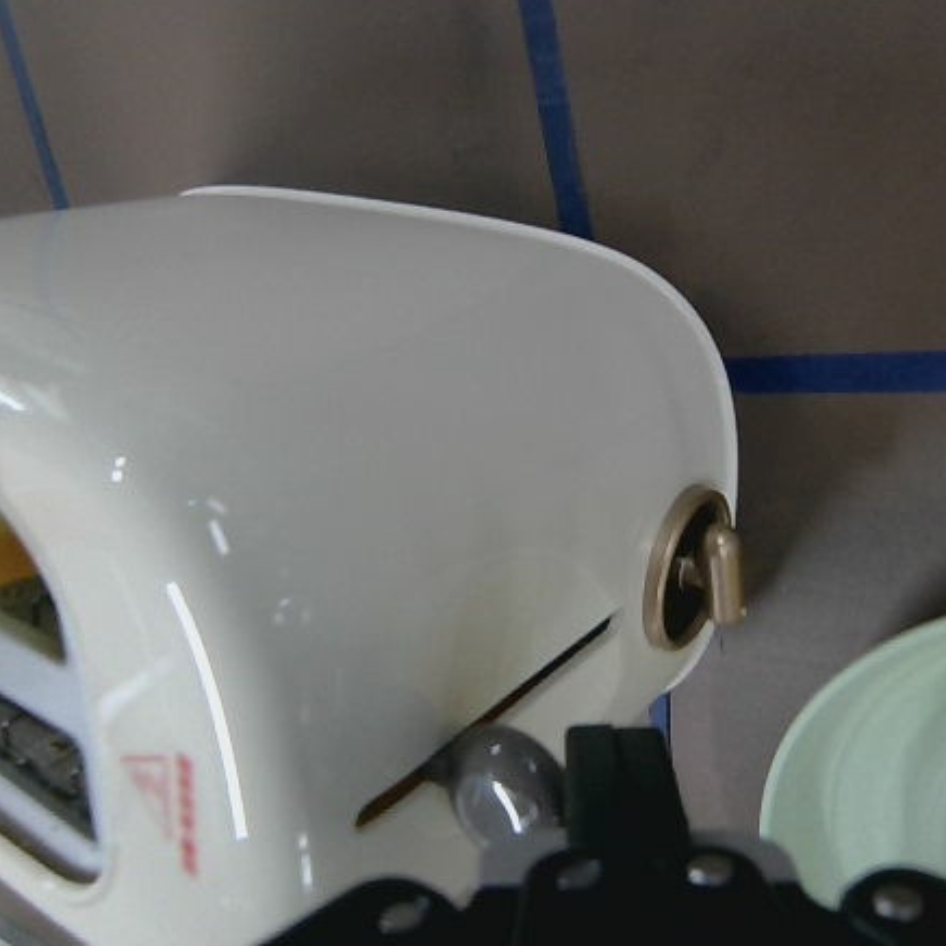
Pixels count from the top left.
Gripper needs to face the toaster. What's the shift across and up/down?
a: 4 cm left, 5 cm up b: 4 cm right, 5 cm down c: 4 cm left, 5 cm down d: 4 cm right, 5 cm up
a
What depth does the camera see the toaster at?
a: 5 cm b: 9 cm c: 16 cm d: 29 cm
c
